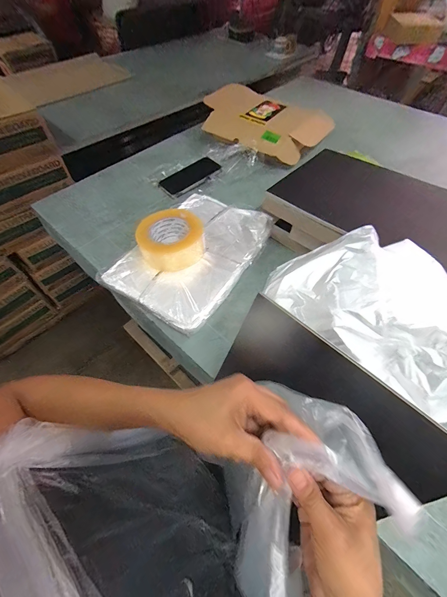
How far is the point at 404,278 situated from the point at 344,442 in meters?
0.26

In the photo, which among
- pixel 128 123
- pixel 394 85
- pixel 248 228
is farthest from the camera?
pixel 394 85

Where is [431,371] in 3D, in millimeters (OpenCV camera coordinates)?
(291, 103, 377)

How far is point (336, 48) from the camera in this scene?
2.03 meters

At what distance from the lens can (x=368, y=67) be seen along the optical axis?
1751 mm

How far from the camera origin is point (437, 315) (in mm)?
368

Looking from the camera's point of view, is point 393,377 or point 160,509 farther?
point 393,377

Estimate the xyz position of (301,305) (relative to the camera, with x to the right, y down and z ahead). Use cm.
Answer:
(13.1, 1.2, 45.2)

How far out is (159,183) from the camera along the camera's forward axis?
769 mm

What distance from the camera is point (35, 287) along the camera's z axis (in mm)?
1309

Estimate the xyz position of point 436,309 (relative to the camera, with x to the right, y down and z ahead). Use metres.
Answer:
(0.294, 0.015, 0.371)

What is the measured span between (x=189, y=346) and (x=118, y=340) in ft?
3.25

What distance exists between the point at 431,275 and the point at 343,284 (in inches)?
5.07

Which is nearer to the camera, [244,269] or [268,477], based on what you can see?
[268,477]

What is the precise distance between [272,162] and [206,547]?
80.2 centimetres

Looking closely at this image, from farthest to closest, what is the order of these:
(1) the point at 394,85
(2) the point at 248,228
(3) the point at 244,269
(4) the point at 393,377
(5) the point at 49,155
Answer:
(1) the point at 394,85, (5) the point at 49,155, (2) the point at 248,228, (3) the point at 244,269, (4) the point at 393,377

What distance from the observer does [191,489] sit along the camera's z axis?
36.2 cm

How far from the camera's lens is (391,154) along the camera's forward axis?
0.83 m

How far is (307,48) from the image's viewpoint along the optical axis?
202.3 centimetres

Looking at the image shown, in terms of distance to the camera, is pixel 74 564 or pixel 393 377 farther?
pixel 393 377

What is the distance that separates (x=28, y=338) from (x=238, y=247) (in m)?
1.43

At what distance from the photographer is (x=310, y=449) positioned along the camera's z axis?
0.724ft

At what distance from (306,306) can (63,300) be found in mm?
1420
